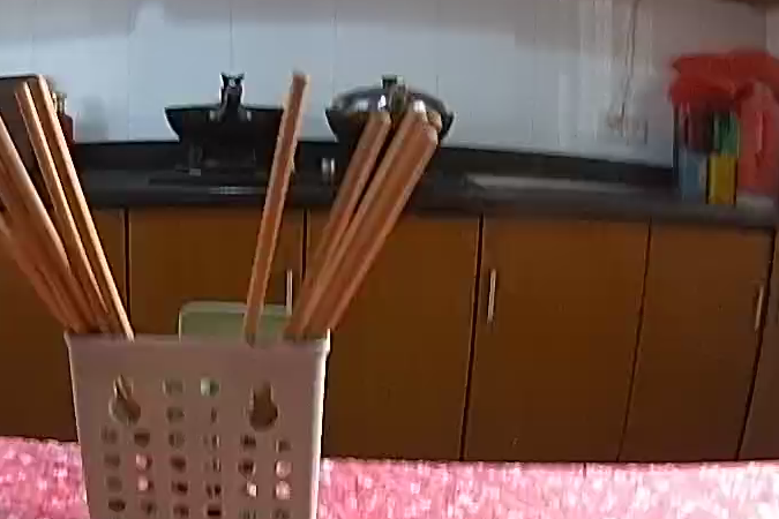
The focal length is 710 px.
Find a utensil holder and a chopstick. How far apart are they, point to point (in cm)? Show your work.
Utensil holder: pixel (199, 435), depth ~ 35.2 cm
Chopstick: pixel (45, 290), depth ~ 32.4 cm
Offset in the image plane ~ 10.0 cm
Depth offset = 35.2 - 32.4 = 2.8 cm
Straight-line distance = sqrt(offset in the image plane**2 + depth offset**2) = sqrt(10.0**2 + 2.8**2) = 10.4 cm
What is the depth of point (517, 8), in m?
1.858
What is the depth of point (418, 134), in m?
0.275
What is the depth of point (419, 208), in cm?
145.4
